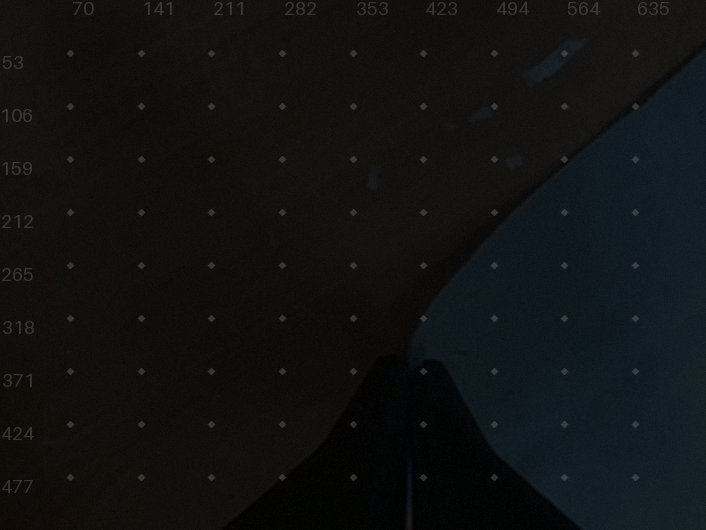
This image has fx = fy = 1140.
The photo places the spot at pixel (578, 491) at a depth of 0.163 m.
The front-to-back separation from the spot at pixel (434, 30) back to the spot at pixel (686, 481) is 0.028 m.
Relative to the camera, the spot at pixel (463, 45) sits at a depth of 0.137 m.
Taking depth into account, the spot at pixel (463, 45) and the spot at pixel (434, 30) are 0.004 m apart.
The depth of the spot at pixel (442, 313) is 0.150 m.
